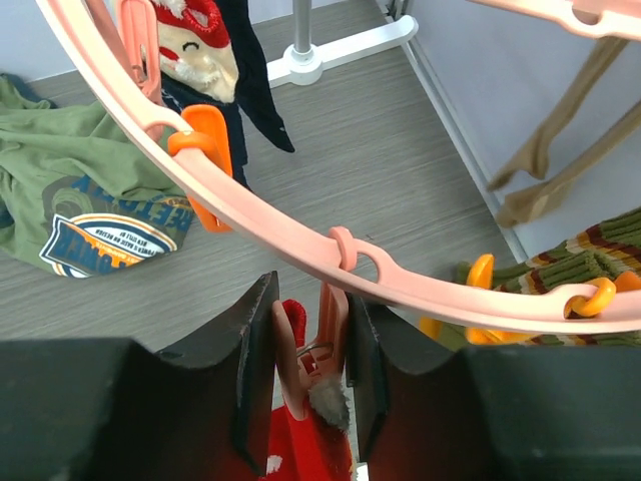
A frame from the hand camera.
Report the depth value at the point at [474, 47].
Looks like 515 mm.
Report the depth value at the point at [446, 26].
Looks like 559 mm.
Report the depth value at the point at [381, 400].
Looks like 73 mm.
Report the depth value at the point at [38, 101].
Looks like 547 mm.
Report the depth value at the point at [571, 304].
Looks like 113 mm.
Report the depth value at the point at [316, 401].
Looks like 129 mm.
